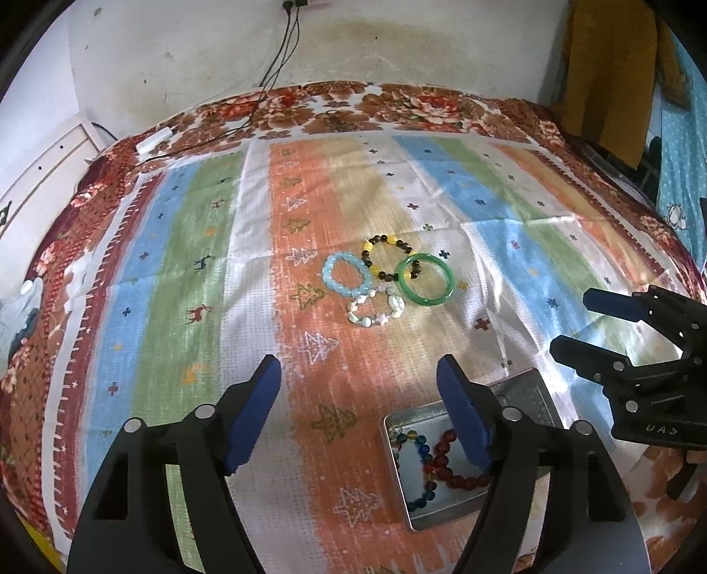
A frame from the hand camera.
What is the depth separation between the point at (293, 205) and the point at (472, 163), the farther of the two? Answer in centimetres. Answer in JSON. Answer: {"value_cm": 14.4}
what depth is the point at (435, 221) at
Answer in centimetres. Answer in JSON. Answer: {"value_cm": 40.6}
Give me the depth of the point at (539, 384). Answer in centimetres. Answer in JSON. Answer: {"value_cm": 17.9}
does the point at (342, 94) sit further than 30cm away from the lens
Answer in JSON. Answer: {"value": true}
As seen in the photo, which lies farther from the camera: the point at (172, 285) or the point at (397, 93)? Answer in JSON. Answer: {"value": "point at (397, 93)"}
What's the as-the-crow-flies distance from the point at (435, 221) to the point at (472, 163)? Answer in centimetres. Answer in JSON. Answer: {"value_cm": 30.3}
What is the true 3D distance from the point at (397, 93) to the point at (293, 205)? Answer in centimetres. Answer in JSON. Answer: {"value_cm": 68.7}
